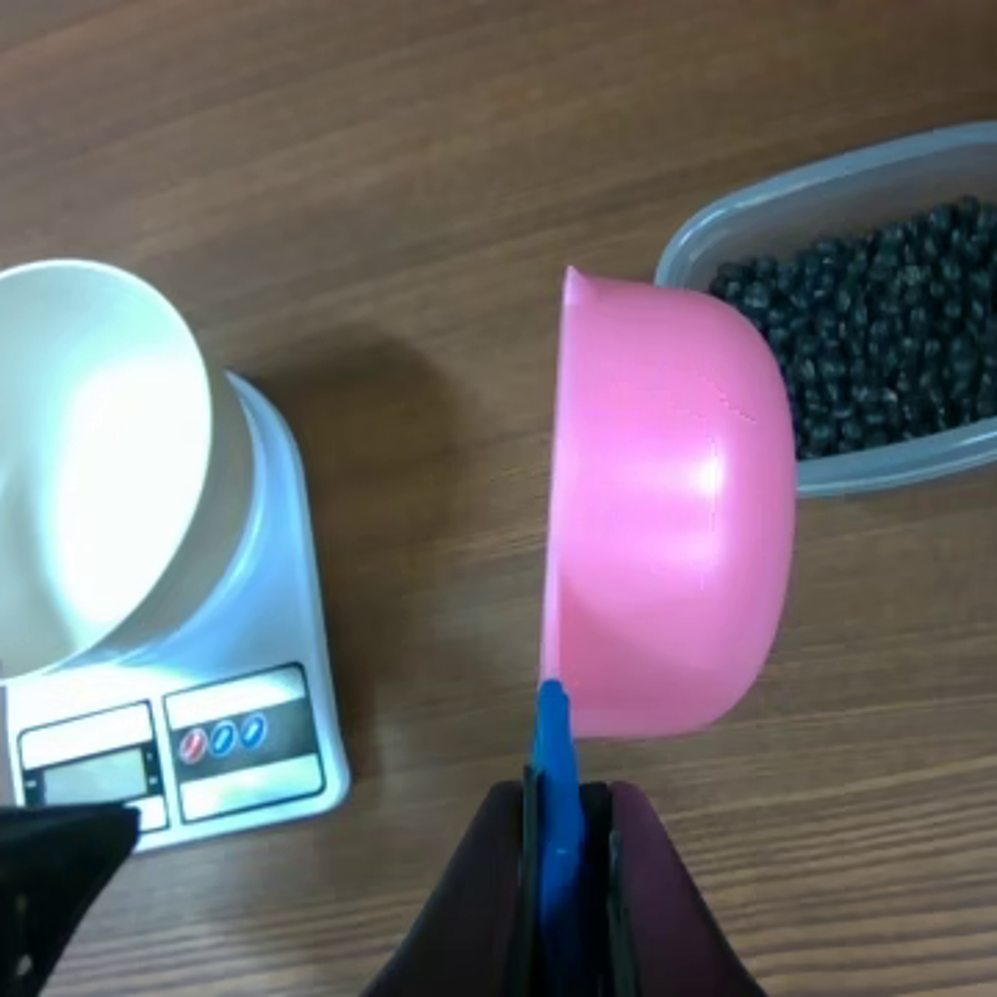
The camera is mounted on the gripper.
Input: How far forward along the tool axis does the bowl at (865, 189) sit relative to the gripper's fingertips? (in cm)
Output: 28.2 cm
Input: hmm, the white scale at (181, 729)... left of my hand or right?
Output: left
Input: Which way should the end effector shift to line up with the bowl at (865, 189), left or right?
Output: right
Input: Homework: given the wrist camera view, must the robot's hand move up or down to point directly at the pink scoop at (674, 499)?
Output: up
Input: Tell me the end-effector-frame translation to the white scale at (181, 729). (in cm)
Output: left: 16.8 cm, then down: 17.9 cm, then forward: 23.4 cm
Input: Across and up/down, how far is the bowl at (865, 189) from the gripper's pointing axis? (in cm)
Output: right: 10.9 cm, then up: 3.7 cm
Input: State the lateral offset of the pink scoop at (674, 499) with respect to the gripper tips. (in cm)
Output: right: 1.3 cm
